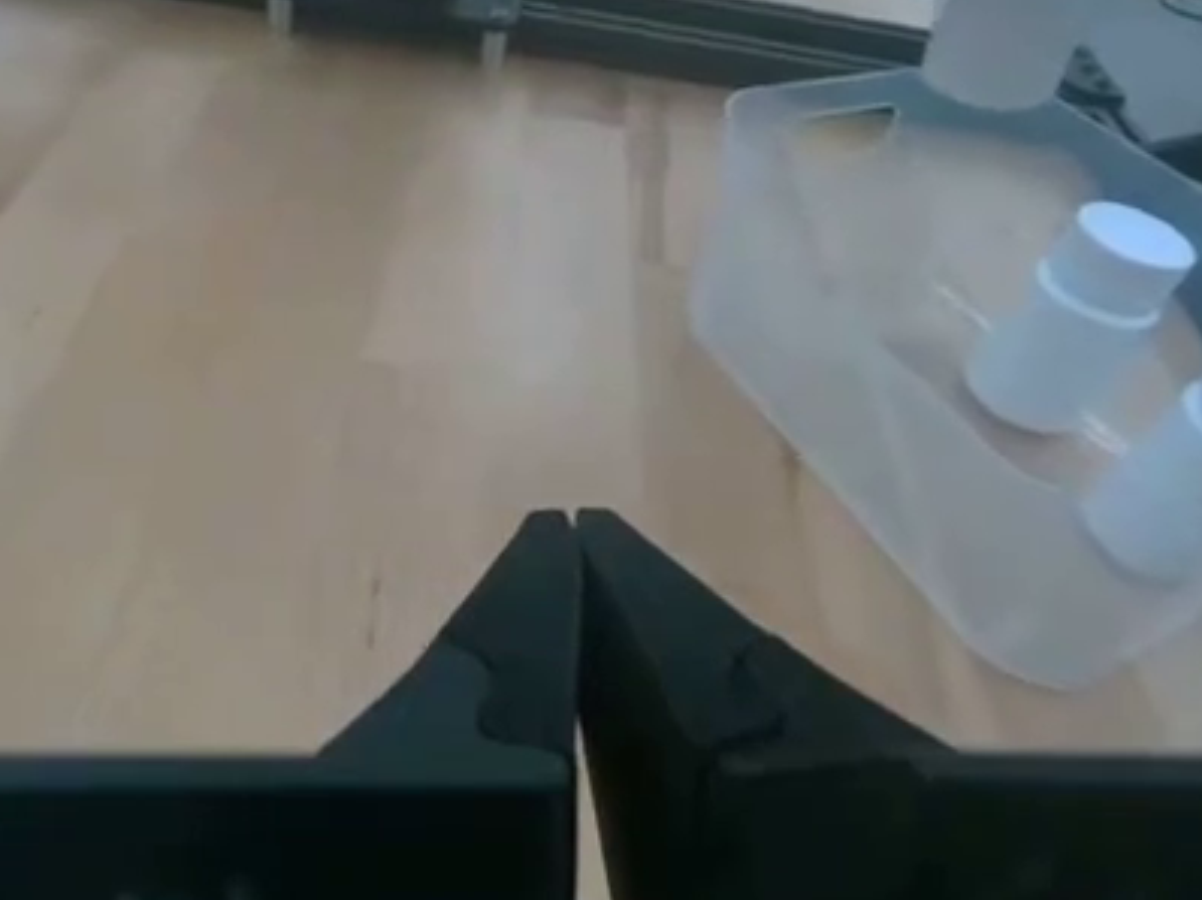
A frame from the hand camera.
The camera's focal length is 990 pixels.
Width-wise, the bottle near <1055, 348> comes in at 3.7 centimeters.
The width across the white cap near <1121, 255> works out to 3.5 centimeters.
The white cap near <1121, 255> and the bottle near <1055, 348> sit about 3.6 centimeters from each other.
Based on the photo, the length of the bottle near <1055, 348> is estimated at 7.8 centimeters.
